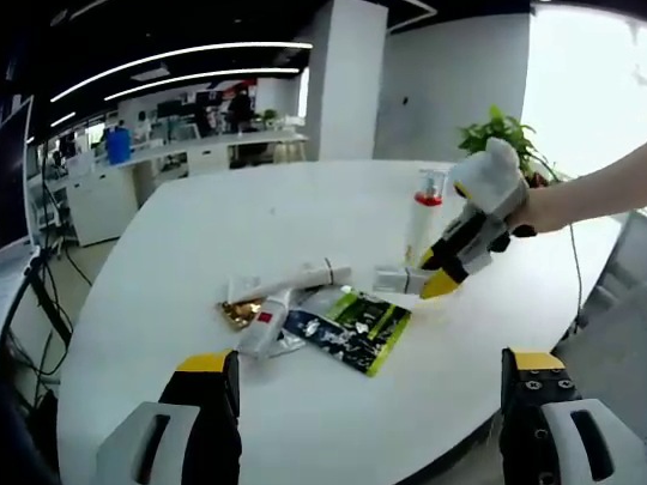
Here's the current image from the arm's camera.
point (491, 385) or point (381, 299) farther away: point (381, 299)
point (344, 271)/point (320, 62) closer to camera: point (344, 271)
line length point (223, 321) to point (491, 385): 13.2in
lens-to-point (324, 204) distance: 26.7in
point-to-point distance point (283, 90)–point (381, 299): 239.3in
